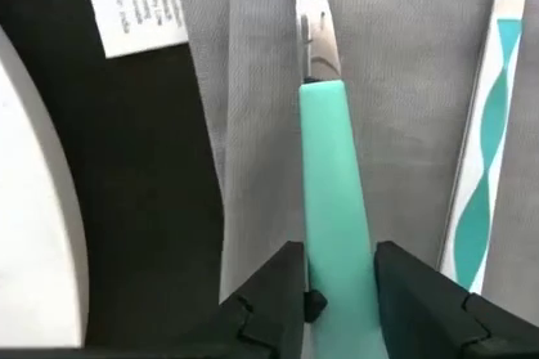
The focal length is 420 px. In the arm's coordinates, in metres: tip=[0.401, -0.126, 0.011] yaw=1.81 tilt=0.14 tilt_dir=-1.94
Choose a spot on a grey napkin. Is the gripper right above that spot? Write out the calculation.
Grey napkin: pixel (400, 104)
Going straight down, the gripper lands at: (351, 265)
Offset right in the image: about 0.011 m
Offset up in the image: about 0.041 m
Image right, in the arm's axes = (cos(yaw), sin(yaw)) = (cos(1.81), sin(1.81)) = (-0.237, 0.972)
Image up, in the arm's axes = (-sin(yaw), cos(yaw)) = (-0.972, -0.237)
Move = offset right * image right + offset up * image up = 0.011 * (-0.237, 0.972) + 0.041 * (-0.972, -0.237) = (-0.042, 0.001) m
Goal = tip + move = (0.401, -0.126) + (-0.042, 0.001) = (0.359, -0.125) m
Distance to move = sqrt((-0.042)^2 + 0.001^2) = 0.042 m
Lined up (within 0.02 m)? 0.042 >= 0.02, so no
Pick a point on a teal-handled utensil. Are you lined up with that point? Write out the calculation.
Teal-handled utensil: pixel (335, 194)
Going straight down, the gripper lands at: (351, 265)
Offset right in the image: about -0.004 m
Offset up in the image: about 0.020 m
Image right, in the arm's axes = (cos(yaw), sin(yaw)) = (cos(1.81), sin(1.81)) = (-0.237, 0.972)
Image up, in the arm's axes = (-sin(yaw), cos(yaw)) = (-0.972, -0.237)
Move = offset right * image right + offset up * image up = -0.004 * (-0.237, 0.972) + 0.020 * (-0.972, -0.237) = (-0.018, -0.009) m
Goal = tip + move = (0.401, -0.126) + (-0.018, -0.009) = (0.383, -0.135) m
Distance to move = sqrt((-0.018)^2 + (-0.009)^2) = 0.02012 m
Lined up (within 0.02 m)? 0.02012 >= 0.02, so no
